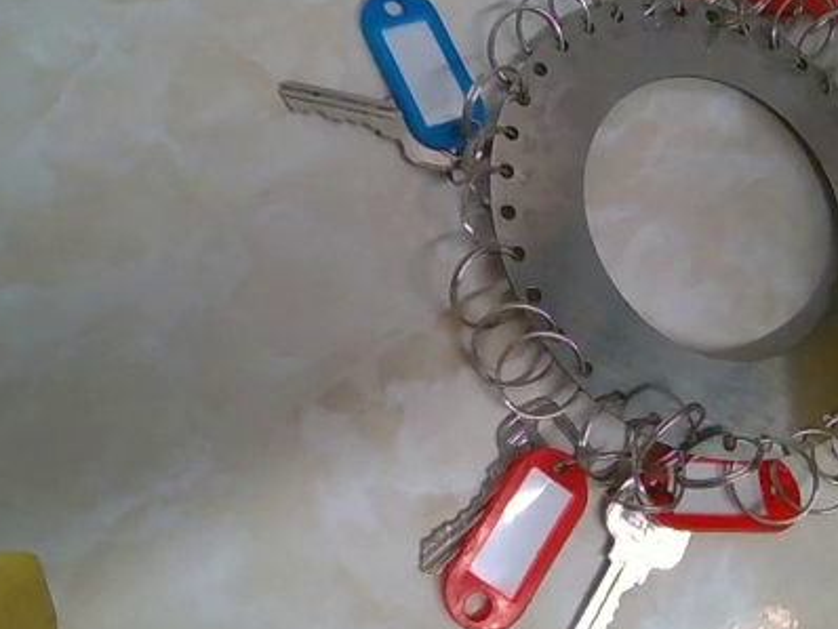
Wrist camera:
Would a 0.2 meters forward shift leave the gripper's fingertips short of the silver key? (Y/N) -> N.
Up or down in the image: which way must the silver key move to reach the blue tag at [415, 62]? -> Up.
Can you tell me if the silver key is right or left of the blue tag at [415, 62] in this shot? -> Right.
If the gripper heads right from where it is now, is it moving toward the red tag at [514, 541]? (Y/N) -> Y.
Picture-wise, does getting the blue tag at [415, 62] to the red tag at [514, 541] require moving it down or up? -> Down.
